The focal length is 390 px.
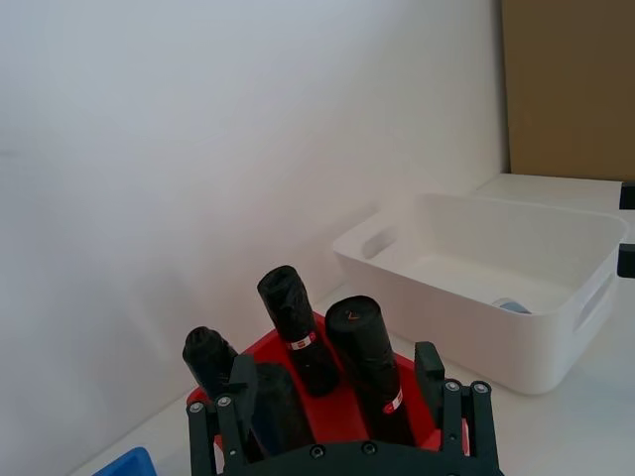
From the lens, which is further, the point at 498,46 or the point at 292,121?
the point at 498,46

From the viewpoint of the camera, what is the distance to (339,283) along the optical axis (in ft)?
2.147

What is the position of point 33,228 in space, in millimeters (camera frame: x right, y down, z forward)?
(-286, -4, 387)

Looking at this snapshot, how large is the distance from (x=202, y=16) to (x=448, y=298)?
415 millimetres

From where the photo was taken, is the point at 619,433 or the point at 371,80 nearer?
the point at 619,433

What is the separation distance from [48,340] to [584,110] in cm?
88.7

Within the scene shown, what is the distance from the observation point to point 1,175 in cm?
36.5

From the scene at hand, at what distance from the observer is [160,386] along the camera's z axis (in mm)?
495

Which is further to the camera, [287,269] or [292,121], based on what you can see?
[292,121]

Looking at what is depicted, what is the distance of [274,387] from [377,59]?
531mm

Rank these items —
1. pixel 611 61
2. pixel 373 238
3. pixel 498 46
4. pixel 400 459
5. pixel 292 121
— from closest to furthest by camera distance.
pixel 400 459 < pixel 292 121 < pixel 373 238 < pixel 611 61 < pixel 498 46

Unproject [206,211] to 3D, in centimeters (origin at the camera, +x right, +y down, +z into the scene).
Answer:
(-14.2, -2.7, 49.4)

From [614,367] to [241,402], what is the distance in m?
0.401

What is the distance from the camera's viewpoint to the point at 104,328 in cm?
44.3

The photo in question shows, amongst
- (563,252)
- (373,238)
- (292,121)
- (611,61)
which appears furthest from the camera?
(611,61)

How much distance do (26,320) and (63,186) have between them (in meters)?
0.142

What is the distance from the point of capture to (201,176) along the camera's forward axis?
482mm

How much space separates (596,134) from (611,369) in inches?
19.53

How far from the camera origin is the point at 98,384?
45.0 centimetres

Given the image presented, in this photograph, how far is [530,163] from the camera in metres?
0.827

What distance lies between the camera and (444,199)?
57.7cm

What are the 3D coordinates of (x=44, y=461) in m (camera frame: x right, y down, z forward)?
(-0.303, 0.252, 0.428)

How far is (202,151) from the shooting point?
0.477m
